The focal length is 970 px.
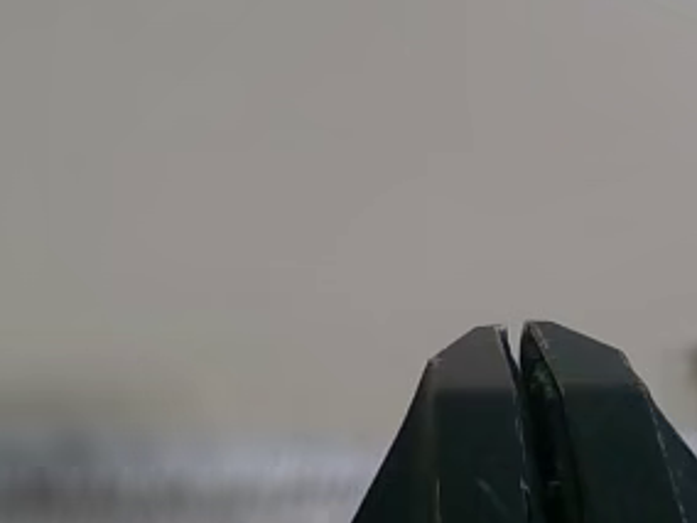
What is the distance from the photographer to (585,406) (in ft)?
0.25

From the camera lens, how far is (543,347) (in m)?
0.09

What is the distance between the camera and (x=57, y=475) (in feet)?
0.43

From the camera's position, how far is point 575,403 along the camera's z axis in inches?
3.01

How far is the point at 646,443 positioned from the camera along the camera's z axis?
2.85 inches

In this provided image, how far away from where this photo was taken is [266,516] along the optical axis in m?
0.14

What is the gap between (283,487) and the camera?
5.73 inches

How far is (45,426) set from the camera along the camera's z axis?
0.448ft
